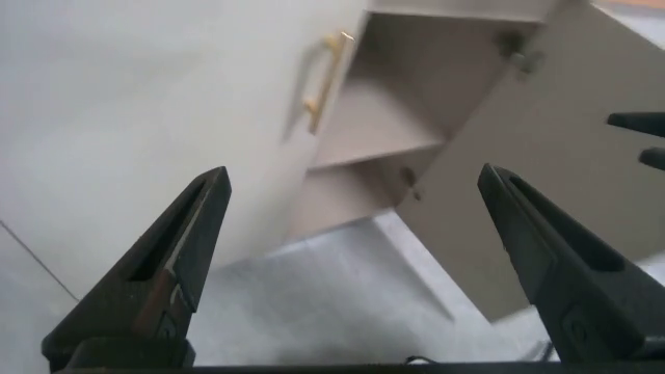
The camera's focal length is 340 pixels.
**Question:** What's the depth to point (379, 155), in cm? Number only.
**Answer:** 70.3

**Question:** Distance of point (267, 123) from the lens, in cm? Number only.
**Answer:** 42.4

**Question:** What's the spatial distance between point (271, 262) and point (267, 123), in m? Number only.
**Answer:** 0.579

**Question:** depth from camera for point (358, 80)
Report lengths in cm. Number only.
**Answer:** 82.8

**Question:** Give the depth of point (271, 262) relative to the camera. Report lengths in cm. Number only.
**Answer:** 92.3

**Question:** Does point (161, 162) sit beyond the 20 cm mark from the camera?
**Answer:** Yep

